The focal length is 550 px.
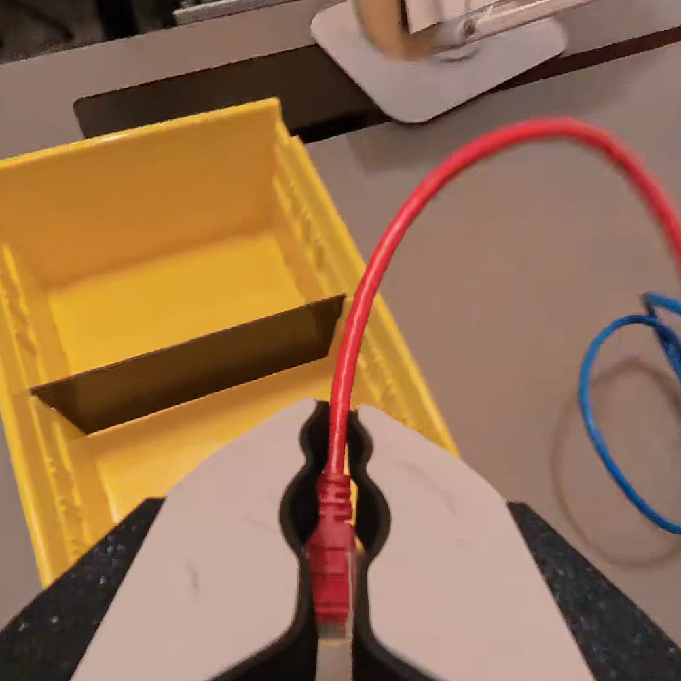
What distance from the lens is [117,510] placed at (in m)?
0.350

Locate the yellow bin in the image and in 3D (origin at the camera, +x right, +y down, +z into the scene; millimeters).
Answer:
(135, 198), at (-144, -90, 413)

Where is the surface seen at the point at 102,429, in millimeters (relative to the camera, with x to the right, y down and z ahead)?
(-167, 67, 375)

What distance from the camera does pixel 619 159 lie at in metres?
0.222

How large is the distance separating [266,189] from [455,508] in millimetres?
396

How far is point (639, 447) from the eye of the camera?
407mm

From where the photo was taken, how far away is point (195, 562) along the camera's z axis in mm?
76

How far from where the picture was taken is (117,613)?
6.7 cm

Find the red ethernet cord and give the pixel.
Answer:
(389, 240)

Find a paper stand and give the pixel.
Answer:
[438, 64]

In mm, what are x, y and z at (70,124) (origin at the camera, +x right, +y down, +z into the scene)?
(-236, -175, 526)

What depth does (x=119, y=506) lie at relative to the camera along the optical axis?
1.154 ft

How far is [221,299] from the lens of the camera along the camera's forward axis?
445 mm

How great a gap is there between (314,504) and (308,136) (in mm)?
504

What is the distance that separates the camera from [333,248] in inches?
14.58
